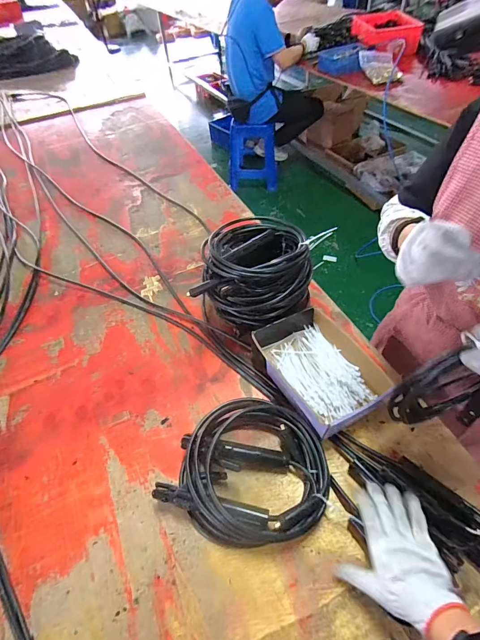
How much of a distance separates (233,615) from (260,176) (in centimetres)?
252.9

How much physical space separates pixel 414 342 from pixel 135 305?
2.201 feet

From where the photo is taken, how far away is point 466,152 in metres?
0.51

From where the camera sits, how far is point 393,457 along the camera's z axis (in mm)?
624

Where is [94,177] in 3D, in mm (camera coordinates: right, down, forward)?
(-577, -568, 1360)

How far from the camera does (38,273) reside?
3.313 feet

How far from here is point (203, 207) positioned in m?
1.17

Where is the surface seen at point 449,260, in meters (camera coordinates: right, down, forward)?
(0.249, -0.070, 0.407)

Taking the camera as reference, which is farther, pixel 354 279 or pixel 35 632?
pixel 354 279

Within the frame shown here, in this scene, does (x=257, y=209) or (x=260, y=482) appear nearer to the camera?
(x=260, y=482)

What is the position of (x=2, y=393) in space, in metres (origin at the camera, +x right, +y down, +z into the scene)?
(-0.526, 0.163, 0.760)

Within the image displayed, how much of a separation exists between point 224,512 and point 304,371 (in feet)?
1.03

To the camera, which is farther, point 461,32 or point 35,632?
point 35,632

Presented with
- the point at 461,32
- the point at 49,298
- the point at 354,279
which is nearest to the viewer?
the point at 461,32

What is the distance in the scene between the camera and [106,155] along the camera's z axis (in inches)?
59.31

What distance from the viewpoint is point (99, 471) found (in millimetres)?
641

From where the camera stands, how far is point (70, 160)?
4.830 feet

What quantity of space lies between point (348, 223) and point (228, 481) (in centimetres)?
187.3

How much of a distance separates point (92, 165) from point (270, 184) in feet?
4.61

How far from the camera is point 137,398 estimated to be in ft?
2.40

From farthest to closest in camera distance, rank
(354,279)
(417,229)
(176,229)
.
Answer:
(354,279) → (176,229) → (417,229)

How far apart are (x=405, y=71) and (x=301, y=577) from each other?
2397 mm

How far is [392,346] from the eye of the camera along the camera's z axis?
81.2cm
